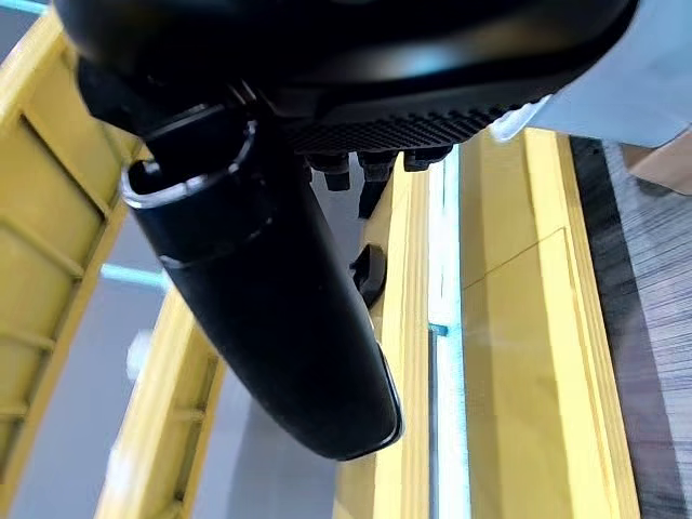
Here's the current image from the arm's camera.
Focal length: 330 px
I'm trying to tell which is farther from the camera, the spot at (x=683, y=241) or the spot at (x=262, y=216).
A. the spot at (x=262, y=216) B. the spot at (x=683, y=241)

B. the spot at (x=683, y=241)

As seen in the photo, which lies farther from the camera: the spot at (x=643, y=201) or the spot at (x=321, y=215)?
A. the spot at (x=321, y=215) B. the spot at (x=643, y=201)

B. the spot at (x=643, y=201)

I want to know how far the spot at (x=398, y=123) is from the camera.
A. 4.5 centimetres B. 6.8 centimetres C. 2.0 centimetres D. 3.0 centimetres

B. 6.8 centimetres

What distance separates the spot at (x=258, y=385) from the camera?
A. 77.4 centimetres B. 36.6 centimetres C. 8.2 centimetres D. 17.3 centimetres

C. 8.2 centimetres

What distance separates the spot at (x=376, y=390) from the camera?
A. 18.7 centimetres B. 10.0 centimetres

B. 10.0 centimetres

Not the pixel distance, the real one: how far is the spot at (x=376, y=390) from the spot at (x=258, y=385)?
A. 2.6 centimetres B. 3.7 centimetres

B. 3.7 centimetres

Could you work out the distance between the spot at (x=643, y=201) and the spot at (x=321, y=215)?
A. 229.1 centimetres B. 351.3 centimetres C. 149.4 centimetres D. 97.4 centimetres

D. 97.4 centimetres

